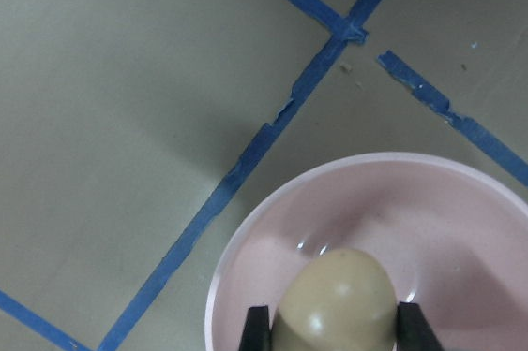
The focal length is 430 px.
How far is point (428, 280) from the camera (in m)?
0.235
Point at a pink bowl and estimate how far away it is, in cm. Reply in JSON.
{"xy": [462, 249], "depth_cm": 22.2}
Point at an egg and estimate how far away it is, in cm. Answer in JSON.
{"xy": [334, 322], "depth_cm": 13.8}
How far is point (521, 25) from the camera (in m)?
0.220
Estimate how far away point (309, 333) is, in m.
0.139
